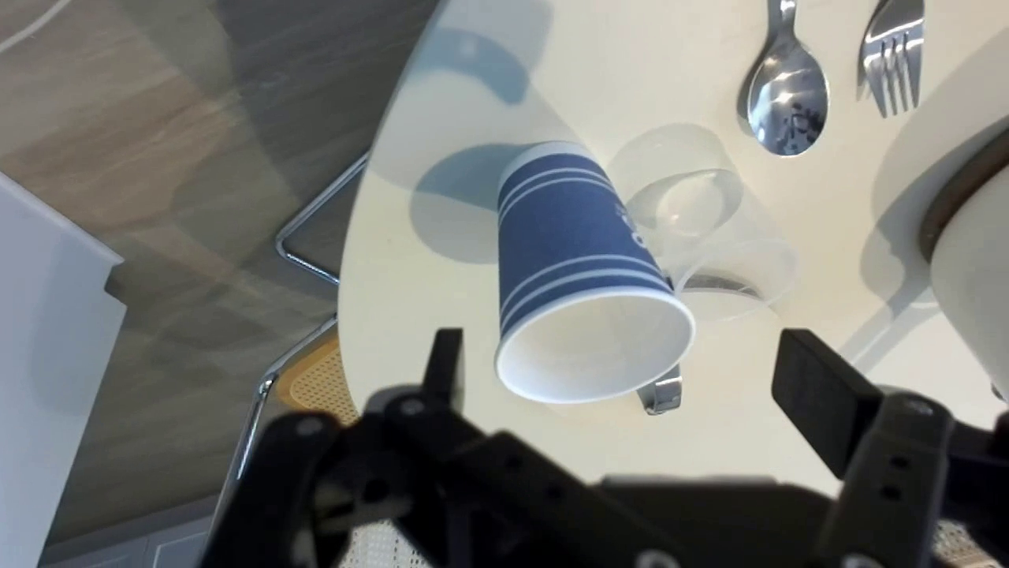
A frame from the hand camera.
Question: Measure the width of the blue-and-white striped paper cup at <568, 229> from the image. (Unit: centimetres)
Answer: roughly 7.4 cm

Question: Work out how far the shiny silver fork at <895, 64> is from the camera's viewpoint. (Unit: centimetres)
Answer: roughly 28.8 cm

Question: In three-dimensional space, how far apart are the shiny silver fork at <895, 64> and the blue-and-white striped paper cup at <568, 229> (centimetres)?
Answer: roughly 18.7 cm

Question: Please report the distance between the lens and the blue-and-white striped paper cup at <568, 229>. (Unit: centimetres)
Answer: roughly 26.3 cm

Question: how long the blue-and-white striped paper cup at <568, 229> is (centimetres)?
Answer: roughly 12.5 cm

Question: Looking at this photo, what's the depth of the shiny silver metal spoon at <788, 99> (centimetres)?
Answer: roughly 28.7 cm

